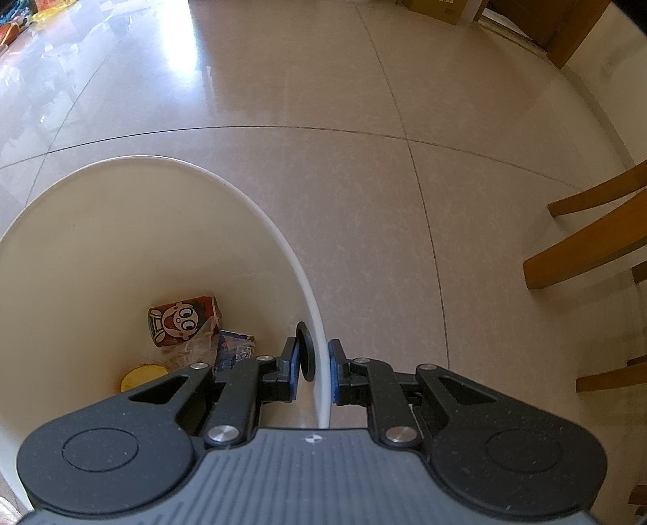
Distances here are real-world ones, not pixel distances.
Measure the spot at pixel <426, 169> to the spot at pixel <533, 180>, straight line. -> Approximately 14.6 inches.
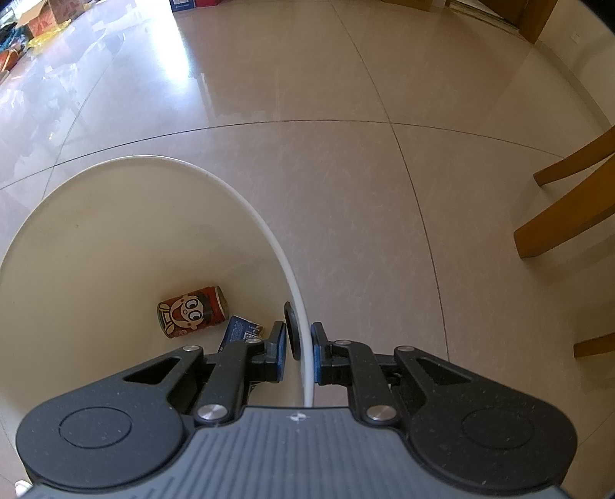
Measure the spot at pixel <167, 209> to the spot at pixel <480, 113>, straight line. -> Approximately 32.2 inches.
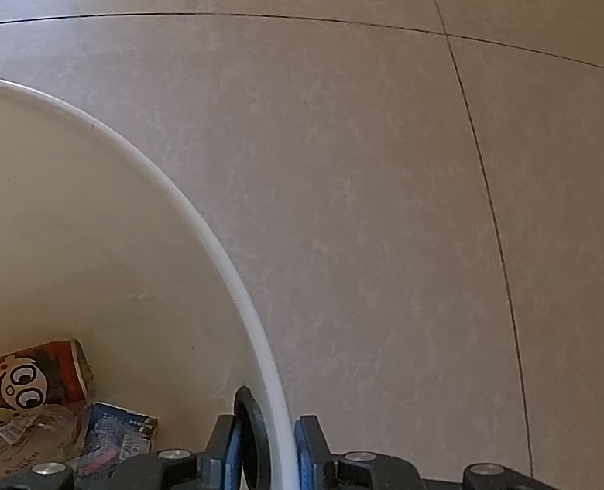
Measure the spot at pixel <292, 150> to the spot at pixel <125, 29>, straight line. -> Approximately 8.2 inches.
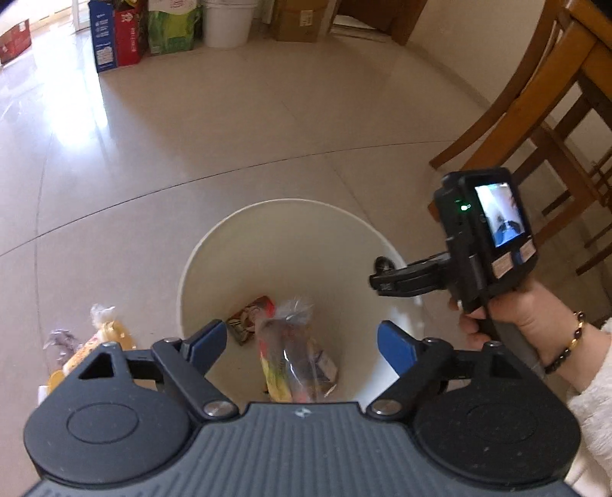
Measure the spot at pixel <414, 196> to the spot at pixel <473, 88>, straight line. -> Approximately 62.7 inches.
